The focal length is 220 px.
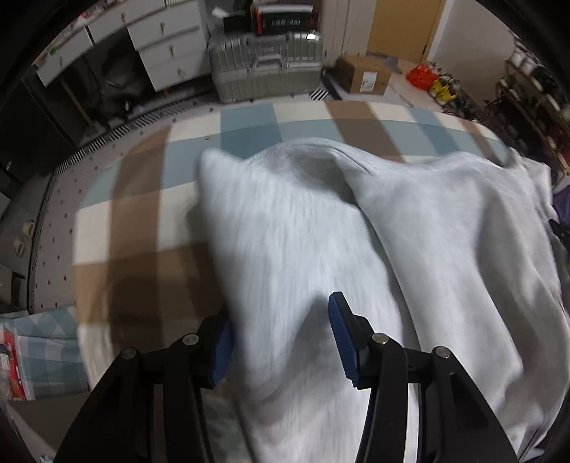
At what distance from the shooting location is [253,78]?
2.386ft

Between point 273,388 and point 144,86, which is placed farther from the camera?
point 144,86

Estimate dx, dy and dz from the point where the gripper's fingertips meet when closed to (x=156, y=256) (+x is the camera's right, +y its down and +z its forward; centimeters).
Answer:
(-8.8, -2.4, 0.4)

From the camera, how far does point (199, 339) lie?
72 mm

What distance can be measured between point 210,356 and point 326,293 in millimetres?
71

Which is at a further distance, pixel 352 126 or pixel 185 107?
pixel 185 107

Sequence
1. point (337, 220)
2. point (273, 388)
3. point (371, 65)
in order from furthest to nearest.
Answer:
point (371, 65), point (337, 220), point (273, 388)

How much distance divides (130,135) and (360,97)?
110.6 centimetres

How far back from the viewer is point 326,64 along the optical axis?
0.760 meters

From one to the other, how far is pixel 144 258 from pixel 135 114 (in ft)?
3.898

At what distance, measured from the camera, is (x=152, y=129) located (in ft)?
2.521

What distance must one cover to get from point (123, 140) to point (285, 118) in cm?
103.2

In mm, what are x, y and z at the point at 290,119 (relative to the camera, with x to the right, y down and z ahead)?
(5, -110, 176)

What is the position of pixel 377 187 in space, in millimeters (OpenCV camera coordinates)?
(60, -36, 132)

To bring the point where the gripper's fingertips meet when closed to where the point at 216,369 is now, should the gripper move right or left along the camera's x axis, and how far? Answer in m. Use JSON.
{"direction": "left", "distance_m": 0.023}

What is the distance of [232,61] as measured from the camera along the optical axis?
2.035 feet

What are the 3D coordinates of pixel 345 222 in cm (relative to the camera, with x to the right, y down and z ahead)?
(3.8, -1.2, 13.3)

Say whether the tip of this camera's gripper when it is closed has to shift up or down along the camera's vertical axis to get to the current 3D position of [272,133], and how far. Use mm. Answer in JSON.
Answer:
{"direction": "up", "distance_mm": 125}

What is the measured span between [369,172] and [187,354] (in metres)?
0.141

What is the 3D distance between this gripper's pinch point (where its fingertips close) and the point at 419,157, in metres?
0.175

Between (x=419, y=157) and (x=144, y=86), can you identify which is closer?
(x=419, y=157)

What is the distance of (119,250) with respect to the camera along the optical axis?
0.135 metres

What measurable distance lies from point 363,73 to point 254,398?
1.117 meters

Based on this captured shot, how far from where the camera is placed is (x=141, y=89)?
76.3cm

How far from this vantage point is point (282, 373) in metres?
0.098

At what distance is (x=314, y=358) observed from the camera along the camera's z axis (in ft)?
0.337

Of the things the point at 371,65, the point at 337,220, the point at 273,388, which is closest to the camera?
the point at 273,388
